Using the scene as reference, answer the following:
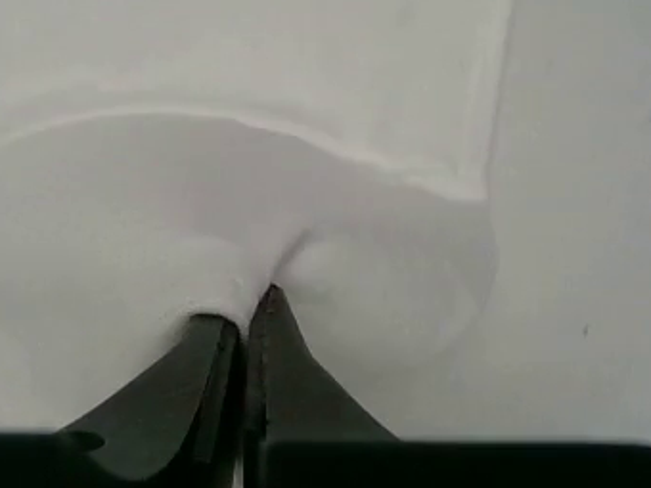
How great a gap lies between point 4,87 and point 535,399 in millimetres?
250

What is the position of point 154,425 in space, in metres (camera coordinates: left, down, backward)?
(0.019, 0.020, -0.080)

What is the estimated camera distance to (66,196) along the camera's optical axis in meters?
0.28

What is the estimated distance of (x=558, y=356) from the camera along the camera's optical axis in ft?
1.05

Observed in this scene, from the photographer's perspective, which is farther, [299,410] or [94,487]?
[299,410]

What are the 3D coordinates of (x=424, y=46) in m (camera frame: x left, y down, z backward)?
(-0.041, -0.082, -0.314)

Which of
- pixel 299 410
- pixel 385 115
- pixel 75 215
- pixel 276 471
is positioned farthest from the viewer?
pixel 385 115

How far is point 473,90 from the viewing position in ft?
1.04

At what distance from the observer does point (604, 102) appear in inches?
12.81

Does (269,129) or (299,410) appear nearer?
(299,410)

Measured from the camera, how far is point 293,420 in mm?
84

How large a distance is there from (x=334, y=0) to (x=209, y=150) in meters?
0.08

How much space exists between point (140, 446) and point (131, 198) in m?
0.22

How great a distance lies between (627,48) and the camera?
0.33 meters

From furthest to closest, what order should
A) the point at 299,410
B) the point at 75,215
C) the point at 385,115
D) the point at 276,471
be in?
1. the point at 385,115
2. the point at 75,215
3. the point at 299,410
4. the point at 276,471

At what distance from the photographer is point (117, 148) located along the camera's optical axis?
0.28 m

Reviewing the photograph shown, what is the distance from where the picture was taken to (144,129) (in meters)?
0.28

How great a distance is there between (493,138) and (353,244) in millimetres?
76

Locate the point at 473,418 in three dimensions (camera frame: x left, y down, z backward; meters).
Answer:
(-0.061, 0.072, -0.315)

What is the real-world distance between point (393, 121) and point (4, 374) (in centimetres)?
18.4

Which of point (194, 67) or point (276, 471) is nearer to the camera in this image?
point (276, 471)

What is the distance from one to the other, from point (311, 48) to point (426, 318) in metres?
0.12

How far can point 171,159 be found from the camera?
0.28 metres
